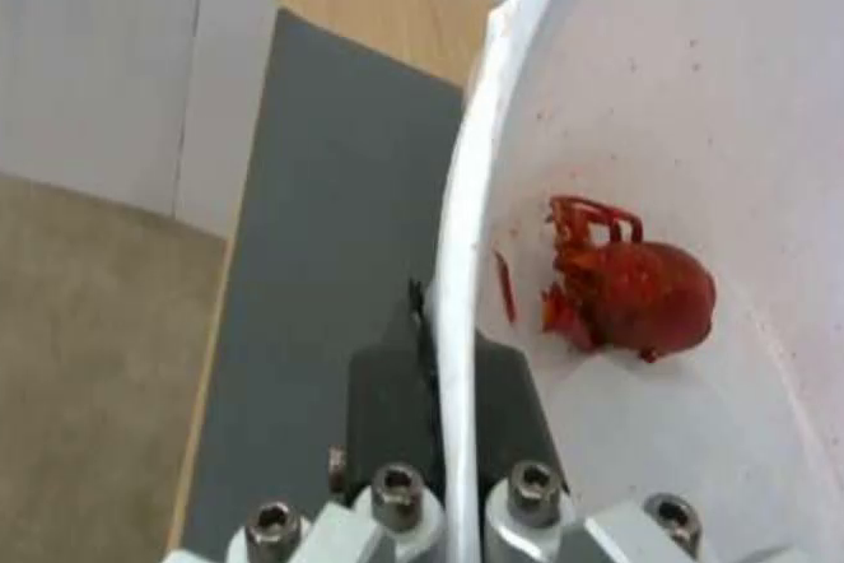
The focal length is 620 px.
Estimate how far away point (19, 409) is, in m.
1.11
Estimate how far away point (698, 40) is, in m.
0.18
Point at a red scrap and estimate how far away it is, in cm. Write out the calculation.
Position in the image: (632, 288)
Edges: (557, 270), (715, 295)
Size in the image = sqrt((715 - 557)^2 + (295 - 270)^2) = 160 px
Real size ≈ 5.2 cm
Distance from the camera = focal length * real size / size in the image = 620 * 5.2 / 160 = 20.1 cm
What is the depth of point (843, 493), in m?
0.21
